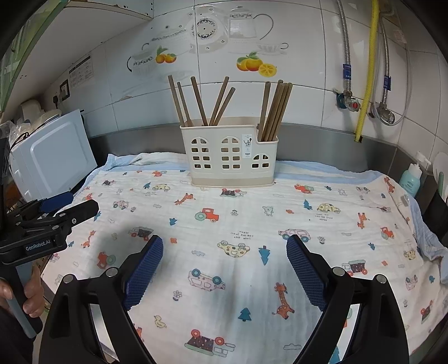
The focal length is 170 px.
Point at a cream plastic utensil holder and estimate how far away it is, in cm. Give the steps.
Position in the image: (226, 154)
Endpoints: (186, 154), (276, 150)
Apparent span = √((276 − 186)² + (154 − 150)²) = 90 px
True span ≈ 18.7 cm
Distance from the camera = focal length × true span / apparent span = 170 × 18.7 / 90 = 35.3 cm
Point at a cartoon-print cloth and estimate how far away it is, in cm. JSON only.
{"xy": [224, 293], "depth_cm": 20.0}
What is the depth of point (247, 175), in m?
0.369
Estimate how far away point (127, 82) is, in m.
0.402
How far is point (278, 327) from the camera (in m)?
0.153
